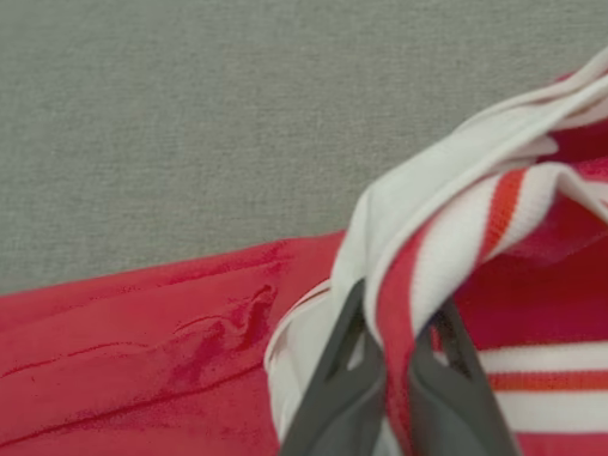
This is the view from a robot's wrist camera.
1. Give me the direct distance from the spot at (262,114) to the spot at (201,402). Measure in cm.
Approximately 13.6 cm
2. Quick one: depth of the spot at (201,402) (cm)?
Approximately 23.3 cm
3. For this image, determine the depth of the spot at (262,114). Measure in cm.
Approximately 29.0 cm
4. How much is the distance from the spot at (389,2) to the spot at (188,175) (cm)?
Approximately 13.7 cm
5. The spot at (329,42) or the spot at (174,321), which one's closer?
The spot at (174,321)
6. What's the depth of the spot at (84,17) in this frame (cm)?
Approximately 34.2 cm
